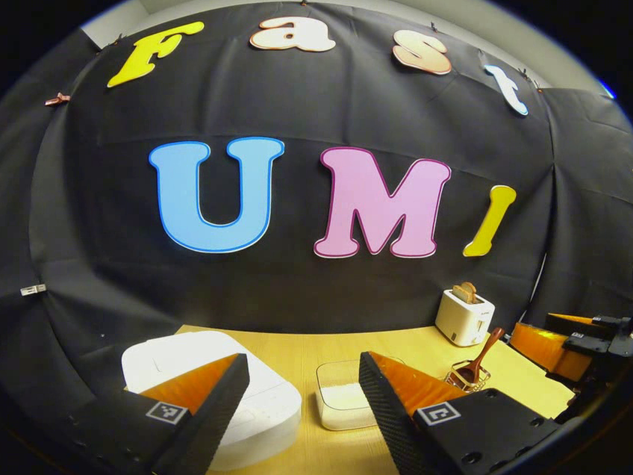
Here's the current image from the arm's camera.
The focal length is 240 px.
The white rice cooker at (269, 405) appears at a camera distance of 23.9 cm.
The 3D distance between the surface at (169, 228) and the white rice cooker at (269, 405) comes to 51.5 cm.
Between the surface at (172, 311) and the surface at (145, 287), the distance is 12.3 cm.
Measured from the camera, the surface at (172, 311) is 63.4 cm away.
